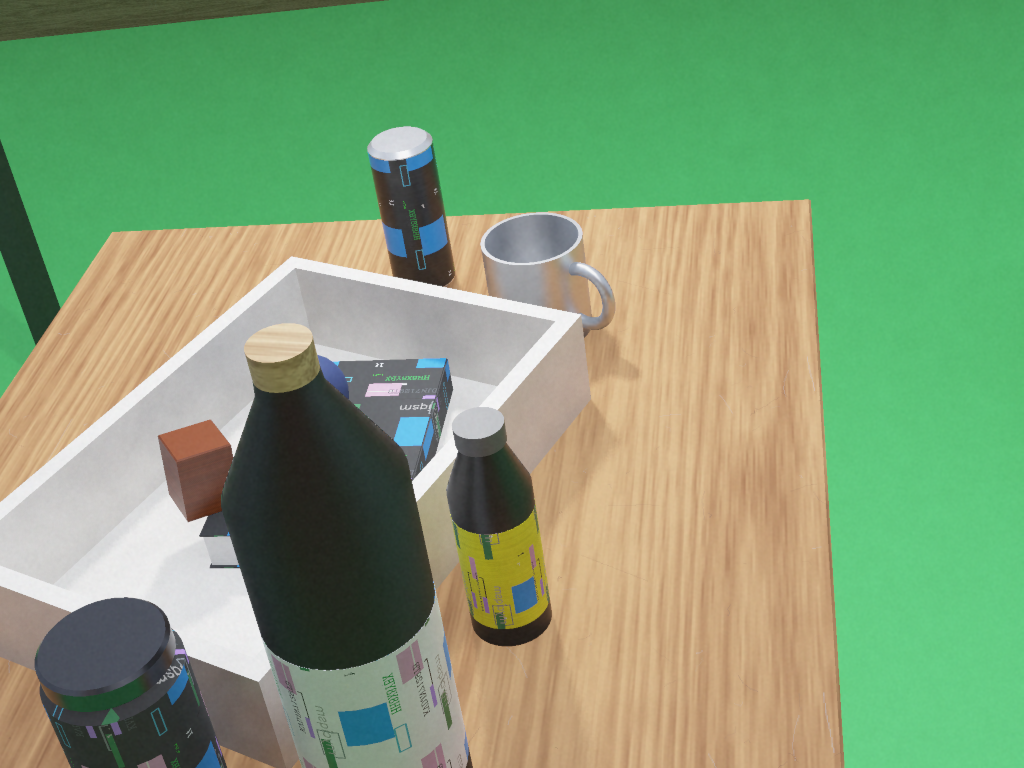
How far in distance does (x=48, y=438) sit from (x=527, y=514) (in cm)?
46.9

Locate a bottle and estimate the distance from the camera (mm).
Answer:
[497, 532], 864 mm

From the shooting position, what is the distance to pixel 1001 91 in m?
3.431

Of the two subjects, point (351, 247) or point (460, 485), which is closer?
point (460, 485)

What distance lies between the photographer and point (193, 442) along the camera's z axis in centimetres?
99.0

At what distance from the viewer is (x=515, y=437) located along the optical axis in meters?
1.020

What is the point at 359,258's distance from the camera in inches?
52.21

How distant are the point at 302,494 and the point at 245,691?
0.219 meters

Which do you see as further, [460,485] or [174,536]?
[174,536]

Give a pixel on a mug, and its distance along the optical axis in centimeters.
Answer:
[544,277], 112.9 centimeters

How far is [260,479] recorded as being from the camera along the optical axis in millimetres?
659

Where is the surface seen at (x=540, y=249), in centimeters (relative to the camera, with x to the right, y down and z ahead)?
(2.3, -10.8, 120.1)

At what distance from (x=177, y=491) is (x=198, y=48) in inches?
137.65

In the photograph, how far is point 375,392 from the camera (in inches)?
43.25

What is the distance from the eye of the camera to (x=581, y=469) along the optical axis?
3.436 ft

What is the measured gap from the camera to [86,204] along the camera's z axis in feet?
11.658

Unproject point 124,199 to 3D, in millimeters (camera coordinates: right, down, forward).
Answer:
(-916, -436, 3549)

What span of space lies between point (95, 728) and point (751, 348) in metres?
0.590

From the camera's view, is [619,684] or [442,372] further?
[442,372]
